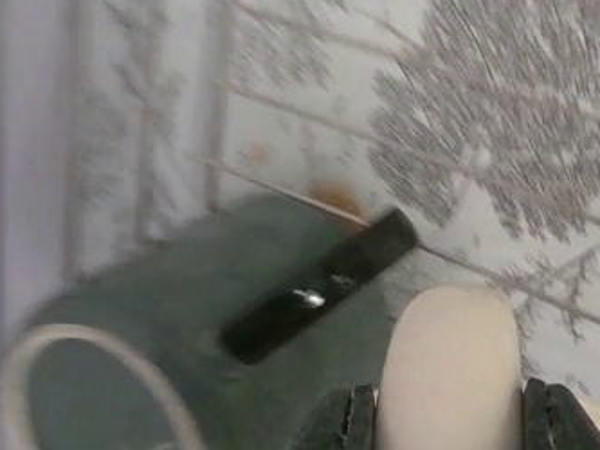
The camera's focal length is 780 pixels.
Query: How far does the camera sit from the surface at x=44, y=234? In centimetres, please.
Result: 38.3
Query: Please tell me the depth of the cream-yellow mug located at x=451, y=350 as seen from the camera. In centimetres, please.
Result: 9.8
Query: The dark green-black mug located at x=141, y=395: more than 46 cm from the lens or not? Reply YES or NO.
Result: NO
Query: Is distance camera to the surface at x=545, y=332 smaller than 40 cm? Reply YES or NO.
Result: YES
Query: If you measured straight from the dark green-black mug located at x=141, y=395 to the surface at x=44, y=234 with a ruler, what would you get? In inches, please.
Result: 7.5
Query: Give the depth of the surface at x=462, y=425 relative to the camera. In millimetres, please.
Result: 90
